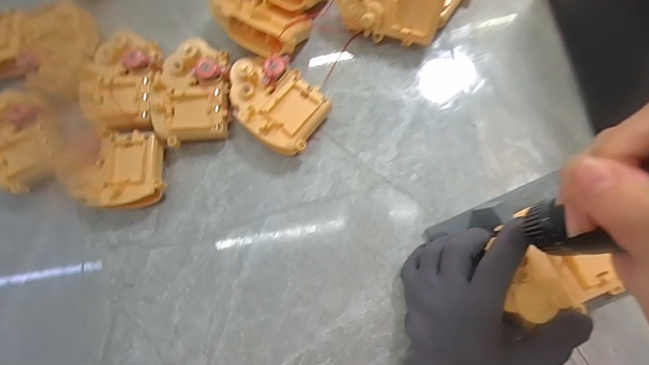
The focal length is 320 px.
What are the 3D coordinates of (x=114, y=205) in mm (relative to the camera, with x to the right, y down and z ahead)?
(-194, 21, 293)

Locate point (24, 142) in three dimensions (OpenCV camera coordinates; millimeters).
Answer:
(-317, -42, 335)

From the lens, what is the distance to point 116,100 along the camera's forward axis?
30.4cm

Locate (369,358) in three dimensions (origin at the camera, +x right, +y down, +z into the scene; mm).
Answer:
(39, 153, 276)

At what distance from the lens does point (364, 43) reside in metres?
0.323

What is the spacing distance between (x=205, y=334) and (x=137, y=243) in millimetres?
115

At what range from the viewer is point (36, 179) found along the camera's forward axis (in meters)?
0.347

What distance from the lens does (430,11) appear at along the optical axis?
0.273 metres

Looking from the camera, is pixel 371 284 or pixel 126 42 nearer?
pixel 371 284

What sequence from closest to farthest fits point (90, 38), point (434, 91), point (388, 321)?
point (388, 321), point (434, 91), point (90, 38)

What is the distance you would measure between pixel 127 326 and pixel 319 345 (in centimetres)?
18.6

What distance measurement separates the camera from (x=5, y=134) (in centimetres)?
33.7

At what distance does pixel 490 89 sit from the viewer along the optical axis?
0.991 ft

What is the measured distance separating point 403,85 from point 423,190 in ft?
0.347

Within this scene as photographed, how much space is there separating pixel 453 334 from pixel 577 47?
0.299 metres

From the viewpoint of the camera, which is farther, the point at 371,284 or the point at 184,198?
the point at 184,198

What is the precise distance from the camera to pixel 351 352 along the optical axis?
27.7 centimetres

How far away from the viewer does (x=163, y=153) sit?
320 mm

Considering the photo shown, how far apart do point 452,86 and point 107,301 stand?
0.401m

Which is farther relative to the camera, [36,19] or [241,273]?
[36,19]

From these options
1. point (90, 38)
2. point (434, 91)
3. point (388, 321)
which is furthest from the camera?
point (90, 38)

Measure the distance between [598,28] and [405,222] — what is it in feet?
0.835

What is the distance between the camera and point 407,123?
0.305 m
